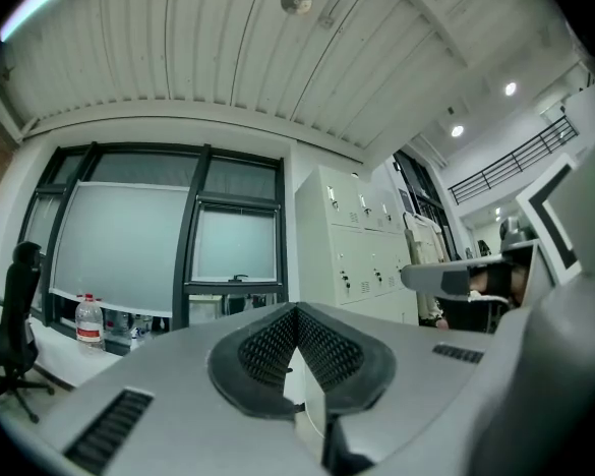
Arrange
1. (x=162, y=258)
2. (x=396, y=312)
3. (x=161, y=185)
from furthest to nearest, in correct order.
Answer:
(x=161, y=185), (x=162, y=258), (x=396, y=312)

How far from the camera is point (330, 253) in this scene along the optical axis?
808 mm

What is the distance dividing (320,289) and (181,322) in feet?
3.587

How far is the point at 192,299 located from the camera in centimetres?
116.0

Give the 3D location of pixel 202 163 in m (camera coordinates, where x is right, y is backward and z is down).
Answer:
(-0.993, -1.358, -0.782)

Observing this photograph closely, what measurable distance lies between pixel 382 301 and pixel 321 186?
32.11 inches

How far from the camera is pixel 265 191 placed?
178.9 centimetres

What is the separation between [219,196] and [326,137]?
5.162 feet

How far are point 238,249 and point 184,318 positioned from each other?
0.765m

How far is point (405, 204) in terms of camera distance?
236.6cm

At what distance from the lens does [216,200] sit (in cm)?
132.7

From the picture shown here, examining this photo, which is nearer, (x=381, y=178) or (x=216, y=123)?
(x=216, y=123)

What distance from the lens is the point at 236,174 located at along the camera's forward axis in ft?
5.529

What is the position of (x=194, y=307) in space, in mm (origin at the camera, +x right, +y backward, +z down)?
(-904, -1149, 627)

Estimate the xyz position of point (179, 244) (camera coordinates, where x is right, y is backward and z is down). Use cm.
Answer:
(-96.8, -107.8, 6.2)

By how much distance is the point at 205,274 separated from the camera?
1207 millimetres

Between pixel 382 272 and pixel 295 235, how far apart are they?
2.357ft

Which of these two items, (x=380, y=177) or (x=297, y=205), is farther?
(x=380, y=177)

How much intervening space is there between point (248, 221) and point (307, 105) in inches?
59.16

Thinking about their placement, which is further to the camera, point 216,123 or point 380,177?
point 380,177

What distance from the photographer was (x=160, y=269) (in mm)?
1031

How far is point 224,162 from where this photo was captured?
1658 millimetres

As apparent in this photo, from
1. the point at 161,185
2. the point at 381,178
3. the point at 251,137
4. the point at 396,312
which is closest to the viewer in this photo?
the point at 396,312
